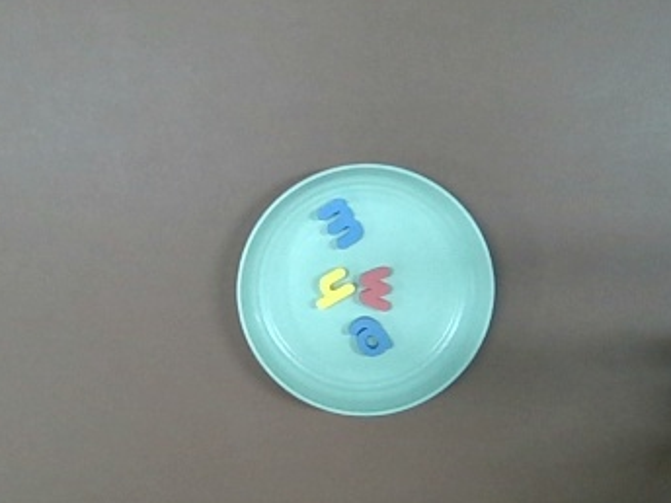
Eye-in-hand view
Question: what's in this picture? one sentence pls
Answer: A pale green plate with a few colorful letter shapes on it sits on a plain brownish surface.

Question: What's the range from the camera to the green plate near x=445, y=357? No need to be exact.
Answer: approximately 62cm

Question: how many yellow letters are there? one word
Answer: One

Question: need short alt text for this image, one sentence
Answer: Colorful toy letters on a round pale green plate, seen from above.

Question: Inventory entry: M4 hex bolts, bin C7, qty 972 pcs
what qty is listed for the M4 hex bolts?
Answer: 972 pcs

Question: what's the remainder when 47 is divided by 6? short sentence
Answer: The remainder is 5, since 6 times 7 is 42.

